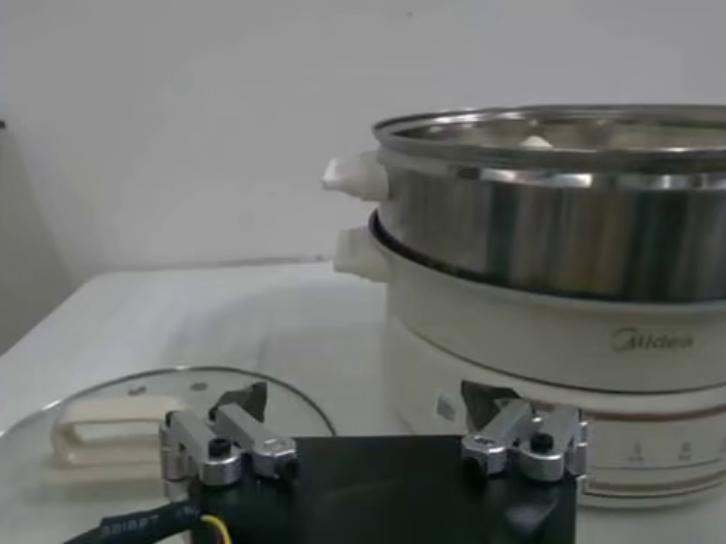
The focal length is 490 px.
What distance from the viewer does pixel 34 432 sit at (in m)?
0.378

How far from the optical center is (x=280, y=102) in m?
0.647

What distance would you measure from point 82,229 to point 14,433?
1.305 feet

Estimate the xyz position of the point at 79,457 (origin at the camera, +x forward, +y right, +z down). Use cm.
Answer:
(31.3, -19.0, 12.4)

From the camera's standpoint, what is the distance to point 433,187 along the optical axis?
0.275 metres

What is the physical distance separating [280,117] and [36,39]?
1.081 ft

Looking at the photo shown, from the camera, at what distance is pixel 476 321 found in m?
0.285

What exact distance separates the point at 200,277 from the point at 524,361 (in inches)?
20.26

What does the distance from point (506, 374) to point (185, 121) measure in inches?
21.85

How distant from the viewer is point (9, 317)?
741mm

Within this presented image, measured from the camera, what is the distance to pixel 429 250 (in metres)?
0.294

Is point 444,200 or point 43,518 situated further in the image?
point 43,518

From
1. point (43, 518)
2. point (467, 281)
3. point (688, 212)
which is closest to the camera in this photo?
point (688, 212)

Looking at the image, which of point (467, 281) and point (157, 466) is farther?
point (157, 466)

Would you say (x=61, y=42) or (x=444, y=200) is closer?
(x=444, y=200)

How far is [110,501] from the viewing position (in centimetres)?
31.5

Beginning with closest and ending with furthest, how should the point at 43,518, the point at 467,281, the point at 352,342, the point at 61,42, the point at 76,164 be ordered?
the point at 467,281 < the point at 43,518 < the point at 352,342 < the point at 61,42 < the point at 76,164

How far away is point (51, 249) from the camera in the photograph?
0.705 meters

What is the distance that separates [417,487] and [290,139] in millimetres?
586

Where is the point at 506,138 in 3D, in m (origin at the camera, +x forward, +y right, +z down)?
(0.450, 0.130, -0.122)

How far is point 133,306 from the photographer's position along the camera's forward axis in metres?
0.596

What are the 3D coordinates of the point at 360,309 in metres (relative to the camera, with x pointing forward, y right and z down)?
(0.570, -0.004, 0.044)

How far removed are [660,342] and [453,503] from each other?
0.542 feet
